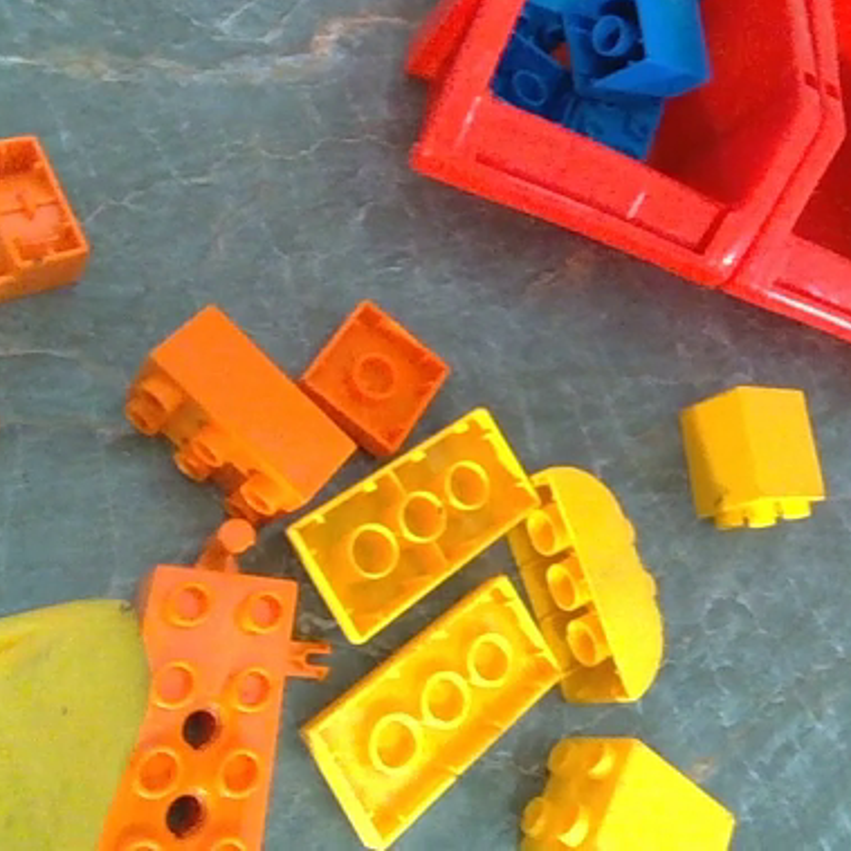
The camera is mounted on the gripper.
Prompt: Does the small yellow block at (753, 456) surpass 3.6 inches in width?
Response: Nope

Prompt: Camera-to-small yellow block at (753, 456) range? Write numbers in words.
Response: Eleven inches

